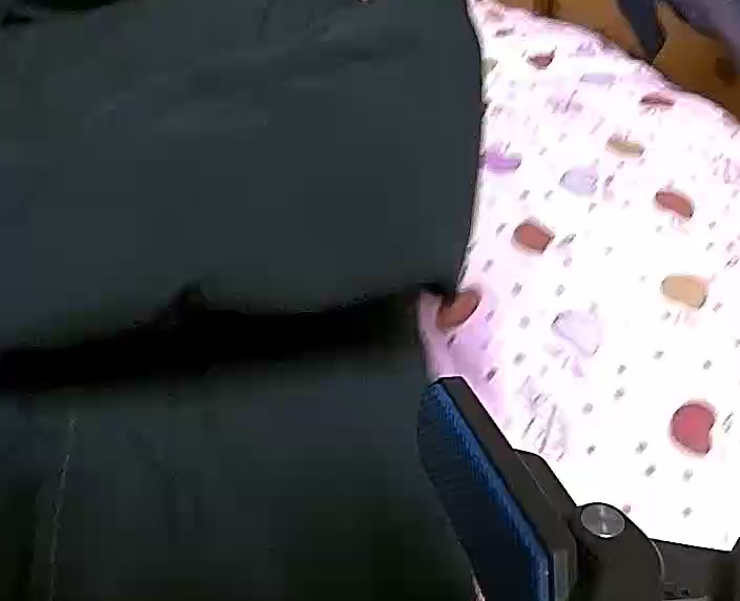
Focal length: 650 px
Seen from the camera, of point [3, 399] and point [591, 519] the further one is point [3, 399].
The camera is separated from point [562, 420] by 7.2 in.
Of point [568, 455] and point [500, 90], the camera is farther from point [500, 90].
